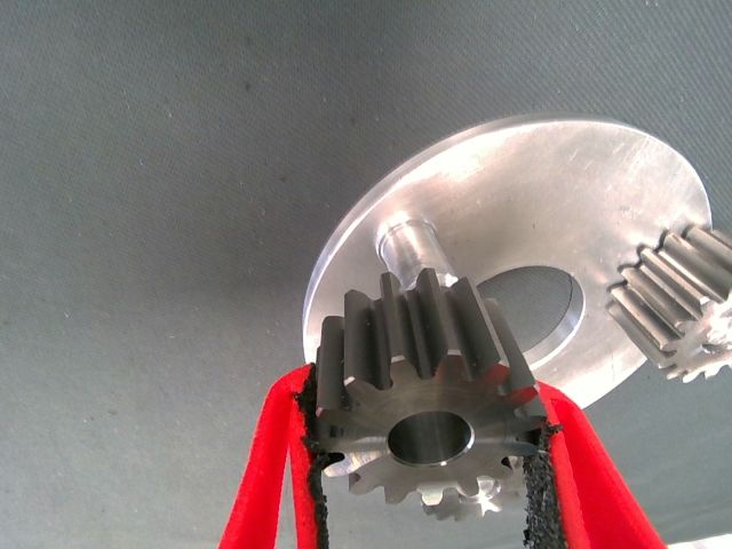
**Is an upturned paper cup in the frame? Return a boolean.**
False

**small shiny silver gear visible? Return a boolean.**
True

